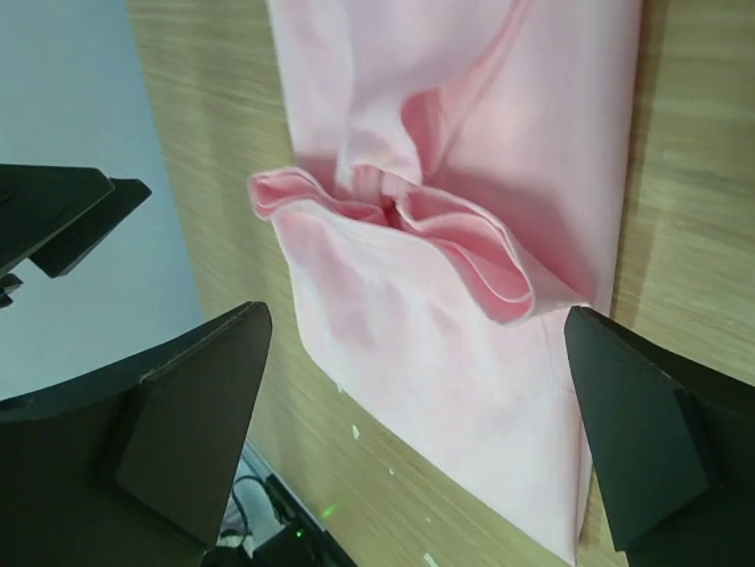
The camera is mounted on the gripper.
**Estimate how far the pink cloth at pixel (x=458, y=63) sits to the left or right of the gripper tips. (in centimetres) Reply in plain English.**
The left-right offset of the pink cloth with respect to the end effector is 1.7 cm right.

